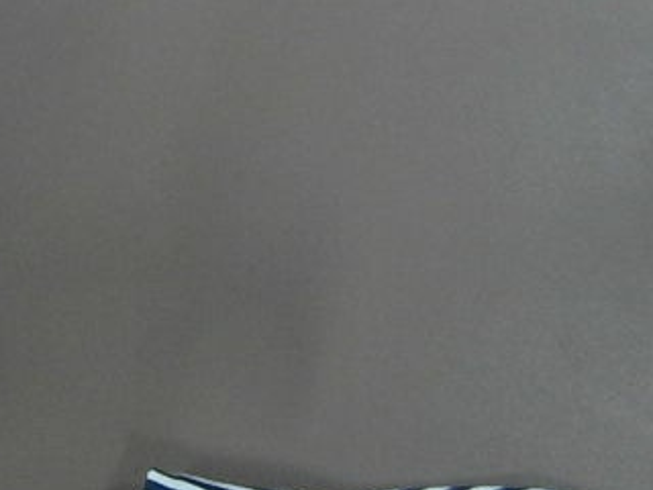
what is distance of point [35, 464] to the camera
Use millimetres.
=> 248 millimetres
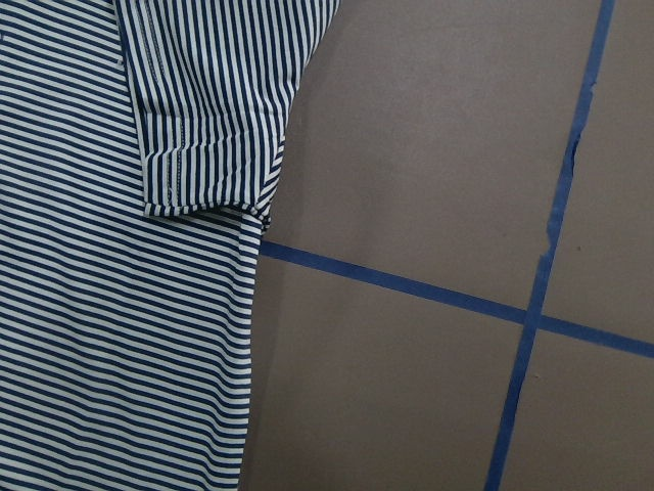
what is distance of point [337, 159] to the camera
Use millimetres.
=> 325 millimetres
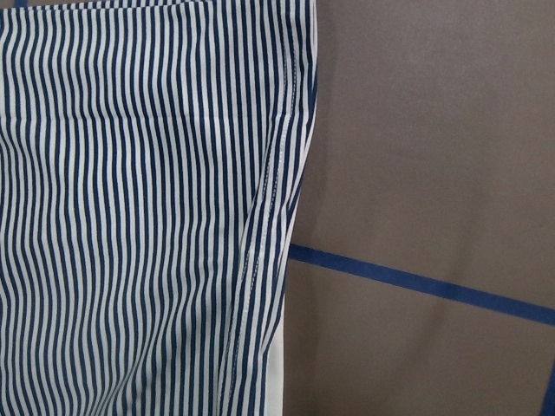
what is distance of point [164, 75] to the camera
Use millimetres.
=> 255 millimetres
